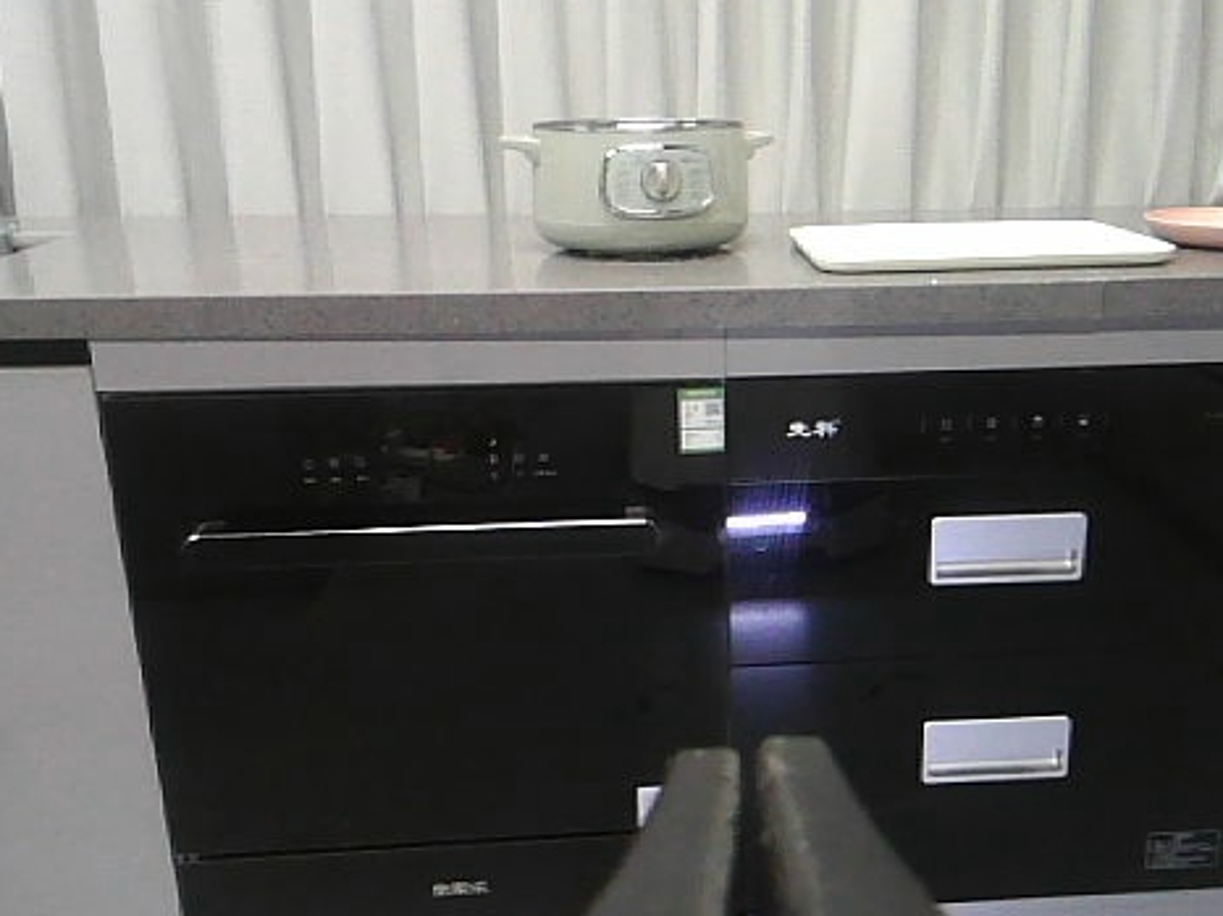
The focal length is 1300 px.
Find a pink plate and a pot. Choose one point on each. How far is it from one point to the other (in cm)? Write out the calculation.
Pink plate: at (1198, 224), depth: about 142.1 cm
Pot: at (639, 185), depth: about 134.8 cm
Difference across the image: about 60.4 cm
Depth difference = 142.1 - 134.8 = 7.3 cm
Straight-line distance = sqrt(difference across the image^2 + depth difference^2) = sqrt(60.4^2 + 7.3^2) = 60.8 cm
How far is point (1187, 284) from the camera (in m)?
1.27
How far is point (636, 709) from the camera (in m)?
1.38
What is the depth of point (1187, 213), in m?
1.55
